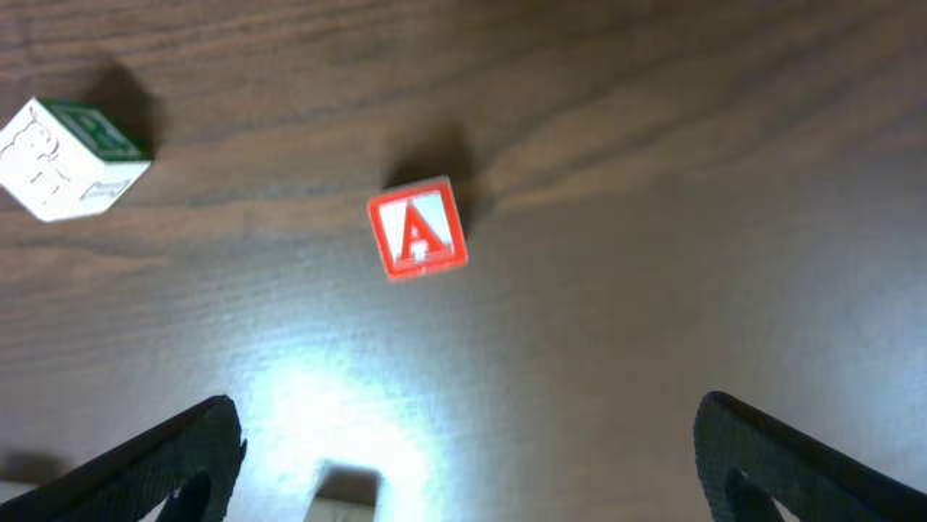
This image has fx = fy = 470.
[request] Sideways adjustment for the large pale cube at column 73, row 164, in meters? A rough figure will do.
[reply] 0.13 left
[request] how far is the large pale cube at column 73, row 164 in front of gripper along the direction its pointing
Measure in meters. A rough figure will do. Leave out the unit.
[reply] 0.09
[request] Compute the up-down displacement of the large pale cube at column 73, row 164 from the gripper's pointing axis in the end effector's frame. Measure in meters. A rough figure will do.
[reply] 0.03 up
